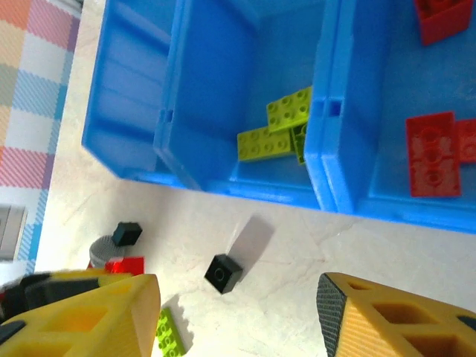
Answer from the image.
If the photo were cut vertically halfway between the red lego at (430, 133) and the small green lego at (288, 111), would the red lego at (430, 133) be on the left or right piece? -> right
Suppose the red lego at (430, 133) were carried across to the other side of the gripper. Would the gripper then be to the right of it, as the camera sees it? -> yes
